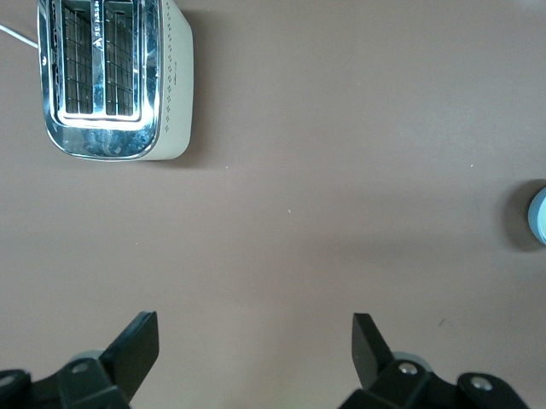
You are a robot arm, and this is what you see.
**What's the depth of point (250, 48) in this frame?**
Roughly 57.7 cm.

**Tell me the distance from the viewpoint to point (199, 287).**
64.2 cm.

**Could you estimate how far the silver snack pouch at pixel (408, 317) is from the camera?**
I don't see the silver snack pouch anywhere in the frame.

